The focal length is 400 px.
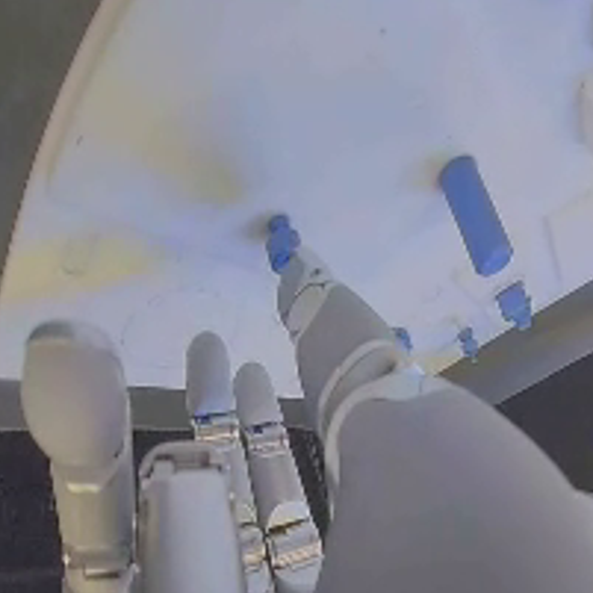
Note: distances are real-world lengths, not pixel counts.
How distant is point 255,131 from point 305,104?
18 millimetres

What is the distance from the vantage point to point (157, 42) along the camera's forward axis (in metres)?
0.102

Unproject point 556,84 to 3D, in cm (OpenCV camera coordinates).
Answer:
(10.0, -7.8, 14.0)

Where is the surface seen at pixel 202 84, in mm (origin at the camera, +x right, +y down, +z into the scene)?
(-28, -51, 115)

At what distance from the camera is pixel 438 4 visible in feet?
0.369

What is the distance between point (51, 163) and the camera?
4.45 inches

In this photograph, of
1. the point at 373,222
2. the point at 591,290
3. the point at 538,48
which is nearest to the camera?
the point at 538,48

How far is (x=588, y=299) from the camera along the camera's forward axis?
37.2 cm

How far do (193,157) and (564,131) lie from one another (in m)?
0.162

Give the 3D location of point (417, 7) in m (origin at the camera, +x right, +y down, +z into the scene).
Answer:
(0.033, -0.073, 0.113)

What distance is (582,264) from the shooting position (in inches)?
11.04

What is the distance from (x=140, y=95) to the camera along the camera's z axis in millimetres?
111

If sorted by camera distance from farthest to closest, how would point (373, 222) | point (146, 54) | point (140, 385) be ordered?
point (140, 385) → point (373, 222) → point (146, 54)

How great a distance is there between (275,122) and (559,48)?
0.107 metres

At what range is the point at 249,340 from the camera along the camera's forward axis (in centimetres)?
24.3

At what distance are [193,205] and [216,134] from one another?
0.027 metres

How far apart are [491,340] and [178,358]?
322 millimetres

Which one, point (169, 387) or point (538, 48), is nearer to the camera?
point (538, 48)

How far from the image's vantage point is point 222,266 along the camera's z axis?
0.184m

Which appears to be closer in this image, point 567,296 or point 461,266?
point 461,266

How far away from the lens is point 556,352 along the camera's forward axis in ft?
1.810

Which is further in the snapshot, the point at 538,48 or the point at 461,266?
the point at 461,266
